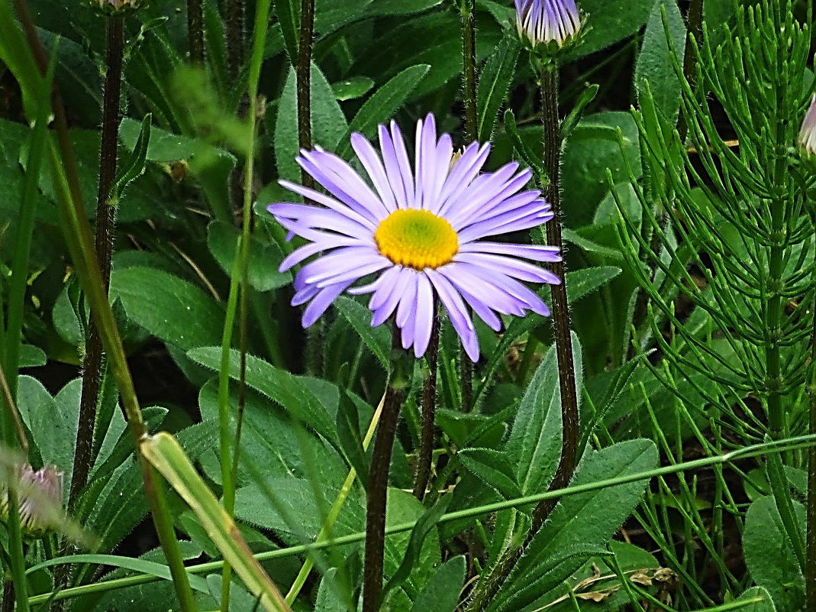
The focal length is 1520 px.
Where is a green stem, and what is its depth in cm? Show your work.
Location: (776, 352)
Endpoints: (779, 91), (802, 571)
Apparent span = √((802 − 779)² + (571 − 91)²) = 481 px
Real span ≈ 9.0 cm
Distance = focal length × real span / apparent span = 1520 × 9.0 / 481 = 28.4 cm
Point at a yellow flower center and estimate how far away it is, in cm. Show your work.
Location: (416, 238)
Endpoints: (375, 232), (458, 246)
Apparent span = √((458 − 375)² + (246 − 232)²) = 84 px
Real span ≈ 1.2 cm
Distance = focal length × real span / apparent span = 1520 × 1.2 / 84 = 21.7 cm
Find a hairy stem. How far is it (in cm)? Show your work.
Location: (101, 254)
Endpoints: (72, 503), (117, 17)
Apparent span = √((117 − 72)² + (503 − 17)²) = 488 px
Real span ≈ 8.8 cm
Distance = focal length × real span / apparent span = 1520 × 8.8 / 488 = 27.4 cm
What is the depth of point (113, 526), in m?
0.30
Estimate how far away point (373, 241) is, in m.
0.21
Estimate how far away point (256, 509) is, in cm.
29.1
